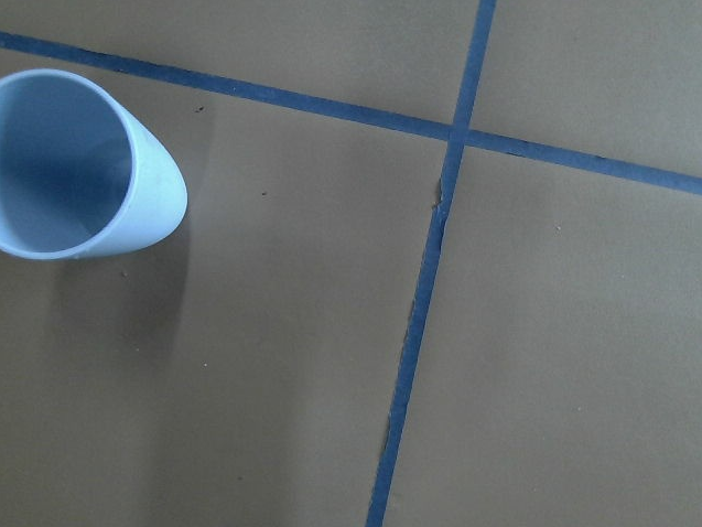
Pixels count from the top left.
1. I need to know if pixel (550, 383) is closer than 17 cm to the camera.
No
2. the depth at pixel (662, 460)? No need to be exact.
About 32 cm
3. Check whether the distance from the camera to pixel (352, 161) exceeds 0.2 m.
Yes
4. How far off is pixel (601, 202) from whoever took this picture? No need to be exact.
About 31 cm
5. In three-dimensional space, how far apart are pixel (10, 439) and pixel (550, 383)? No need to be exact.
About 34 cm
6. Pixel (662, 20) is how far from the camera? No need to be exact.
About 31 cm
